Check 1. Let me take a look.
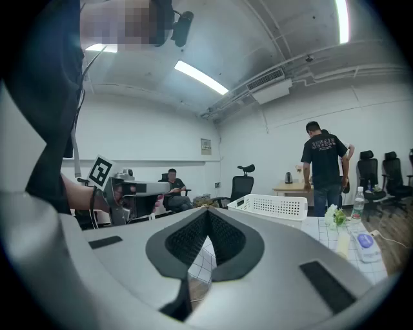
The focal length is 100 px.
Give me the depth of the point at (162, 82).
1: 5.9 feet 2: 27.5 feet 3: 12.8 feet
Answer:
1
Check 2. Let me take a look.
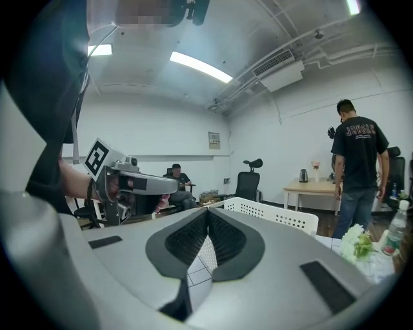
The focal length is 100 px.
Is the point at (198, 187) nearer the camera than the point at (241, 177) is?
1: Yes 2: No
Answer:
2
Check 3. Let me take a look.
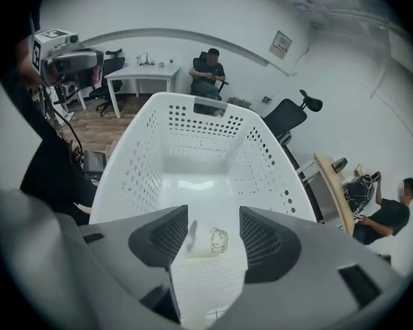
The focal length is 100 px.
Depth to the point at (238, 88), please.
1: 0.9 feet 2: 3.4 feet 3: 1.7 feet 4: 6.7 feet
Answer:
4
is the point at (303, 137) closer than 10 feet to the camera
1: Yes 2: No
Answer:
1
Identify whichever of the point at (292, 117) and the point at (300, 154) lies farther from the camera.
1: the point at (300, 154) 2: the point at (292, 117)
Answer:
1
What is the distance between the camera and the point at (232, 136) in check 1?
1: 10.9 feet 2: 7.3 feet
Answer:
1
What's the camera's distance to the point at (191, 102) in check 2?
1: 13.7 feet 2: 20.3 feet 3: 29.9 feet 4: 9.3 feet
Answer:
4
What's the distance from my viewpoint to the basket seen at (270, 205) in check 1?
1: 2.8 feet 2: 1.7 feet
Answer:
2
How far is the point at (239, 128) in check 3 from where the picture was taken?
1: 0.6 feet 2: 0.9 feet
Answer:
2
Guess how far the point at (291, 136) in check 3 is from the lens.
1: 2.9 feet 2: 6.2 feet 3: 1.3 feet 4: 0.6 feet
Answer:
2
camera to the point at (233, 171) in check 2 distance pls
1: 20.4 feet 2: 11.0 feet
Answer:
2
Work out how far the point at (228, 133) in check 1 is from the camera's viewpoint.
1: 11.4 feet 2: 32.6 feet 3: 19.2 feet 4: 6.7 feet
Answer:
1
